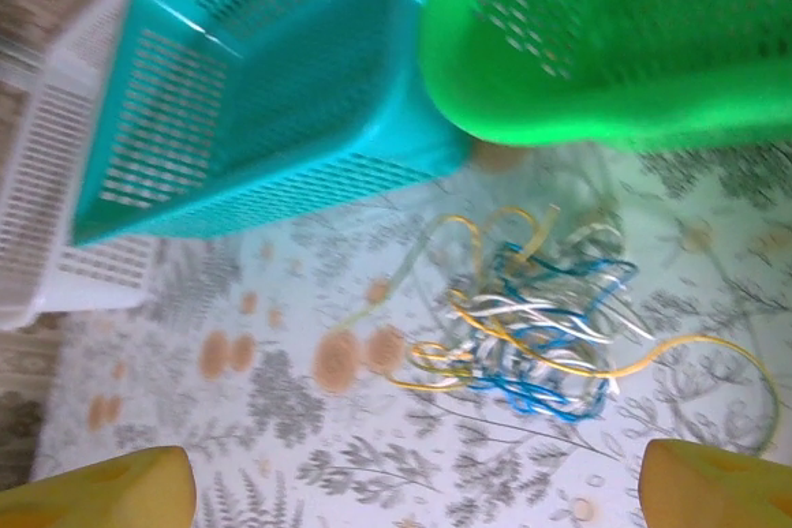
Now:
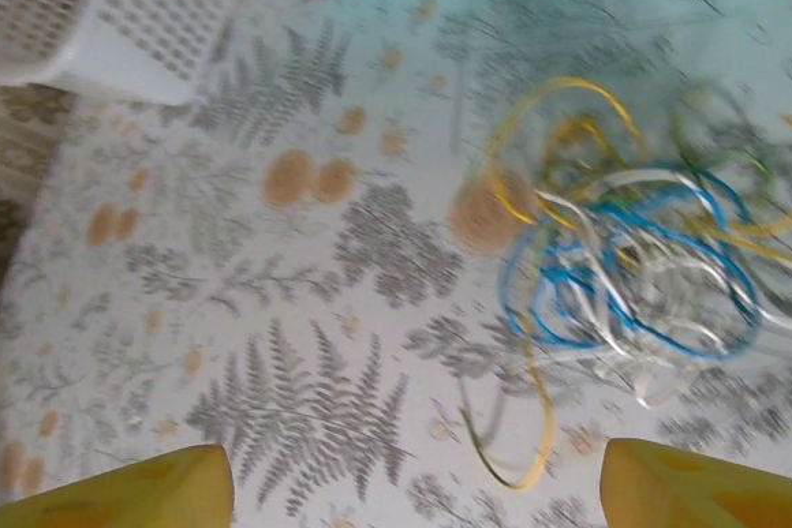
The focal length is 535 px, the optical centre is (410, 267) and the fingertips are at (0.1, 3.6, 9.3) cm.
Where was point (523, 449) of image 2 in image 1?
out of view
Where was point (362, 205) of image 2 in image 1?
[261, 369]
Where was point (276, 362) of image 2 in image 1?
[221, 506]
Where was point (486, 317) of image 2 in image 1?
[342, 445]
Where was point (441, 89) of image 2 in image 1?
[299, 270]
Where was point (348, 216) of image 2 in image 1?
[254, 379]
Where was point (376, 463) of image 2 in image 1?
out of view
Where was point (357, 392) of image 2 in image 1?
[273, 520]
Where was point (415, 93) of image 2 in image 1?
[284, 275]
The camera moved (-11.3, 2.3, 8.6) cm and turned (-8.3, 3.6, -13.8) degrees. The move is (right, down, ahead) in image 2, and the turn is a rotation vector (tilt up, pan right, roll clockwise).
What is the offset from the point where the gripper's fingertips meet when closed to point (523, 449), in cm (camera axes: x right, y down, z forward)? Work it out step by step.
In image 1: out of view, so can't triangulate
Depth by eye ~ 21.5 cm
Right of the camera = (x - centre x) * depth / focal length = (523 - 410) * 21.5 / 535 = 4.5 cm
Down from the camera = (y - centre y) * depth / focal length = (449 - 267) * 21.5 / 535 = 7.3 cm
From the fingertips = (right, down, depth) - fingertips = (4.5, 7.3, 21.5) - (0.1, 3.6, 9.3) = (4.4, 3.7, 12.2) cm
Between the fingers? no
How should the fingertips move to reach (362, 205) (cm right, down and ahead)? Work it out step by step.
In image 1: (261, 369)
Lens distortion: small
With the camera's turn undone = (261, 369) rotated by (8.3, -3.6, 13.8) degrees = (215, 250)
Shift in x = 215 - 362 = -147 px
Pixels from centre = 215 - 410 = -195 px
Depth = (focal length * move right - pixels from centre * move ahead) / shift = (535 * (-11.3) - (-195) * 8.6) / (-147) = (-6045.5 - (-1677)) / (-147) = -4368.5 / (-147) = 29.7 cm
Right of the camera = (x - centre x) * depth / focal length = (362 - 410) * 29.7 / 535 = -2.7 cm
Down from the camera = (y - centre y) * depth / focal length = (205 - 267) * 29.7 / 535 = -3.4 cm
From the fingertips = (right, down, depth) - fingertips = (-2.7, -3.4, 29.7) - (0.1, 3.6, 9.3) = (-2.8, -7.0, 20.4) cm
Between the fingers? no
